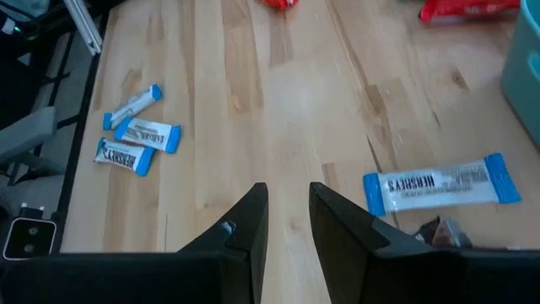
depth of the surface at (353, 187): 22 centimeters
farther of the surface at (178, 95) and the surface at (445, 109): The surface at (178, 95)
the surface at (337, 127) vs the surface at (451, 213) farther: The surface at (337, 127)
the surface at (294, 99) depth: 28 centimeters
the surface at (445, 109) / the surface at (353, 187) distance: 10 centimeters
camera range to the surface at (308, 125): 26 centimeters
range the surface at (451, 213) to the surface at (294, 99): 17 centimeters
